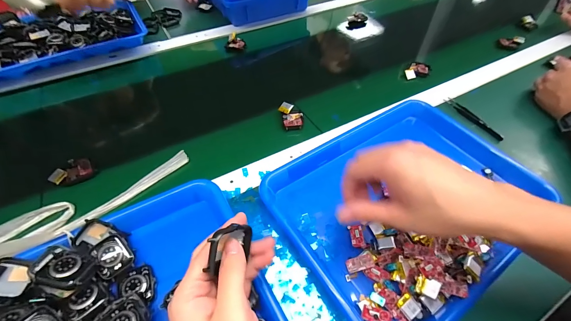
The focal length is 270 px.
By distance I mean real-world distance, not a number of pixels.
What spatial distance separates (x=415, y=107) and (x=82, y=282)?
505mm

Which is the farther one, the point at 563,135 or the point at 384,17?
the point at 384,17

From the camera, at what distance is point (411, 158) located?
0.732 feet

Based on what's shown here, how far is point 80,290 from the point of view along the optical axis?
267mm

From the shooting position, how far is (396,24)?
5.559 feet

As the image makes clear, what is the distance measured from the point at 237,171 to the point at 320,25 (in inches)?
39.19

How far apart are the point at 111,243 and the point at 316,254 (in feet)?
0.770

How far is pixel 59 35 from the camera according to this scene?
55.2 cm

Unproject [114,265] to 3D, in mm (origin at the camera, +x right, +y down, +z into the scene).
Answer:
(-186, 114, 292)

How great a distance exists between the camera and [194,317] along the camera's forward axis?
0.599 ft

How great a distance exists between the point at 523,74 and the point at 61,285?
0.831 meters

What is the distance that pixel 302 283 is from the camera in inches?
11.91

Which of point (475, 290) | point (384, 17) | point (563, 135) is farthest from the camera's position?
point (384, 17)

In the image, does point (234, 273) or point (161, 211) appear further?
point (161, 211)

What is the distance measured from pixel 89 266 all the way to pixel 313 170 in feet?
0.937

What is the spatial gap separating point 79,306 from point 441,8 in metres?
1.284

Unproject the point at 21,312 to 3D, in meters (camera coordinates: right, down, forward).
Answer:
(-0.245, 0.141, 0.250)

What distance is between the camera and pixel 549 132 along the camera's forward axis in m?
0.458

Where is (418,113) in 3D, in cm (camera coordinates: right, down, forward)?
(22.8, -8.0, 46.0)

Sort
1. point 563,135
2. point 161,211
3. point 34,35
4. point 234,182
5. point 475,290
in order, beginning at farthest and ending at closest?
point 34,35, point 563,135, point 234,182, point 161,211, point 475,290

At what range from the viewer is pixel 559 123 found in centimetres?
45.3

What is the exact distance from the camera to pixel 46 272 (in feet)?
0.861

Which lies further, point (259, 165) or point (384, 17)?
point (384, 17)
